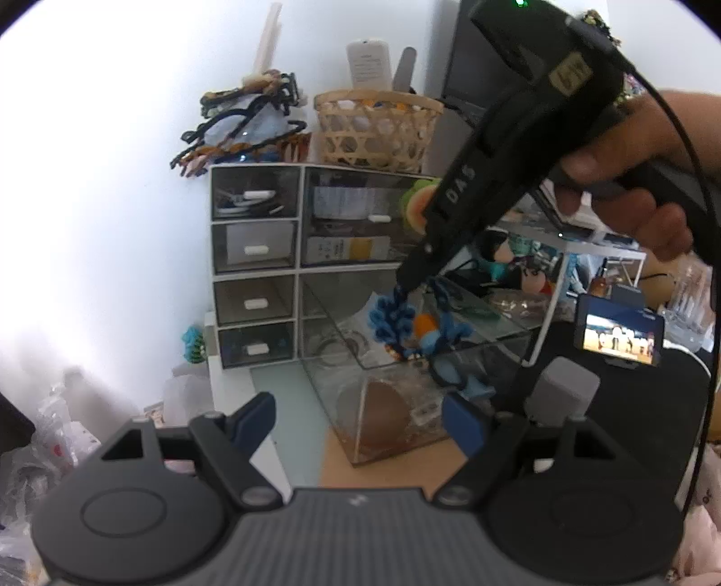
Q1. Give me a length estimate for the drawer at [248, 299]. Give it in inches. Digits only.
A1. 2.8

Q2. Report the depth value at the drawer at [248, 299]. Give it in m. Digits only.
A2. 0.279

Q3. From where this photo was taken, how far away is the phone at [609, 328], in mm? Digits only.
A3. 362

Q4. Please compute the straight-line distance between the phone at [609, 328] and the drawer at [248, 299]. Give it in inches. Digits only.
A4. 17.7

